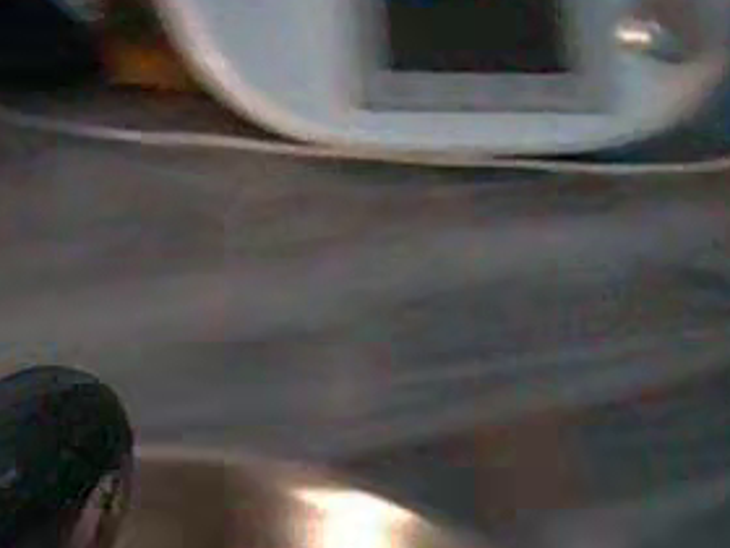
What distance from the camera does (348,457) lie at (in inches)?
10.65

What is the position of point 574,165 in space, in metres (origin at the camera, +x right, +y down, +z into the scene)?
(0.097, -0.049, 0.491)

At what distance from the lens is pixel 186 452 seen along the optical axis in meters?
0.215

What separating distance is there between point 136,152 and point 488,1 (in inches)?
6.66

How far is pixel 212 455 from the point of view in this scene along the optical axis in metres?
0.215

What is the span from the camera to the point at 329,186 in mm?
457

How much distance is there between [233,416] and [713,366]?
15.4 centimetres

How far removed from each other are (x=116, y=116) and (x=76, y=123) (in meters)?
0.020

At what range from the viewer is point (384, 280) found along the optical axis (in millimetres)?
375

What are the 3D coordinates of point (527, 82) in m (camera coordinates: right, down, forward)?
(0.072, -0.083, 0.471)

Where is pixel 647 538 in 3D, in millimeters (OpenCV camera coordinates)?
(68, 63, 246)

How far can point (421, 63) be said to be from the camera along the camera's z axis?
0.465 metres

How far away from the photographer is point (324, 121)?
452 mm

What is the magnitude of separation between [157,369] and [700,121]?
0.995 ft

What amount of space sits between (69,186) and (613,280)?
0.729 ft

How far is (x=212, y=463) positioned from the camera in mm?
214

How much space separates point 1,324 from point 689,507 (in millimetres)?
212

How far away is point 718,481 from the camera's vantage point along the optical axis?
0.894 feet
